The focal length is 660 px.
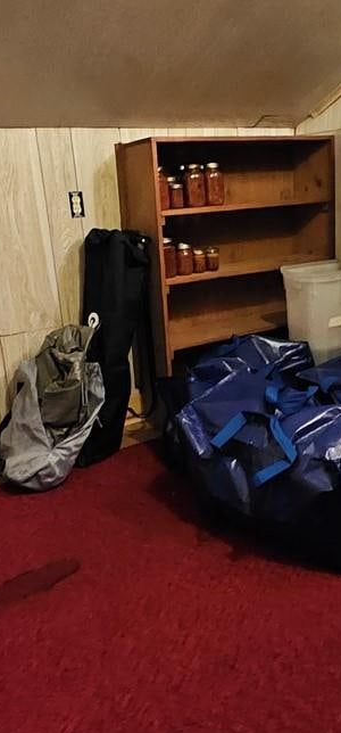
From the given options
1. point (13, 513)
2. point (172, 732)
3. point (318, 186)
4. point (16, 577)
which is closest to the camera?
point (172, 732)

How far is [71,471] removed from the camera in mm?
2642

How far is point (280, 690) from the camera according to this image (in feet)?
4.92

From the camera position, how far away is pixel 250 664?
159 centimetres

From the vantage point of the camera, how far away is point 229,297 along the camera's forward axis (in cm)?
319

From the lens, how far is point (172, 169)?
285cm

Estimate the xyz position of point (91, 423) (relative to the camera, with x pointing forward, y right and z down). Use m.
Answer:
(2.56, -0.30, 0.22)

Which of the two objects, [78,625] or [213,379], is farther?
[213,379]

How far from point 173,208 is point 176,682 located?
177 centimetres

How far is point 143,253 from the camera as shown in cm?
264

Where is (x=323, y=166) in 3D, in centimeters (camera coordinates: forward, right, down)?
(302, 71, -92)

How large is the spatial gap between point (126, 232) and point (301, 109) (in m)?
1.11

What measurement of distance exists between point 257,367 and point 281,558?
2.48 feet

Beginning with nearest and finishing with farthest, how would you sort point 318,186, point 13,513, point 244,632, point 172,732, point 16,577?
1. point 172,732
2. point 244,632
3. point 16,577
4. point 13,513
5. point 318,186

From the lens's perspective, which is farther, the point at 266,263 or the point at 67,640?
the point at 266,263

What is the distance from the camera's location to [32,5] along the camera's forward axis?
2.02m

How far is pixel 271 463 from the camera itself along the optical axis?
189cm

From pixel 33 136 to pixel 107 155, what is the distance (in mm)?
310

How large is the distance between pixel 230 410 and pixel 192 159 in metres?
1.33

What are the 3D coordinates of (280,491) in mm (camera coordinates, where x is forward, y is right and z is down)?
(1872, 315, 355)

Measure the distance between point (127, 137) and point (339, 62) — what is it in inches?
37.1

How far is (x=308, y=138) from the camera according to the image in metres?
2.90

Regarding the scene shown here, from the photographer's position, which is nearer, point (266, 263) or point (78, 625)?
point (78, 625)
